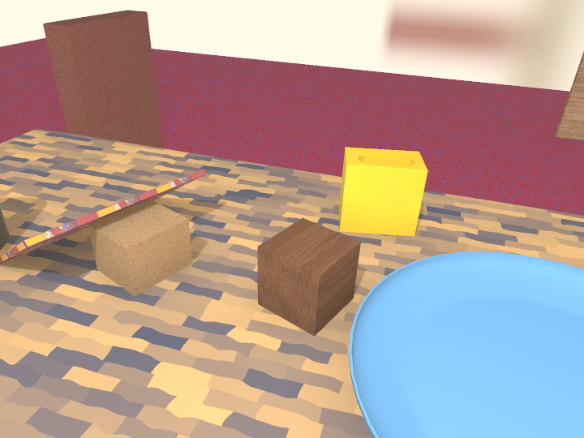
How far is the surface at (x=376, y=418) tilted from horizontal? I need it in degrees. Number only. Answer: 25
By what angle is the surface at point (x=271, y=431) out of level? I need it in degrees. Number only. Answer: 0
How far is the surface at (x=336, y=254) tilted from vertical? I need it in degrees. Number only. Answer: 90
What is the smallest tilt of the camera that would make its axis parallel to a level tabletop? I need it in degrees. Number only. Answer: 30
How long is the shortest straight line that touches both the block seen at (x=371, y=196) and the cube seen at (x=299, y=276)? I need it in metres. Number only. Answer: 0.080
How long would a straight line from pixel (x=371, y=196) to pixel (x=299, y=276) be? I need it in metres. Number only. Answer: 0.151
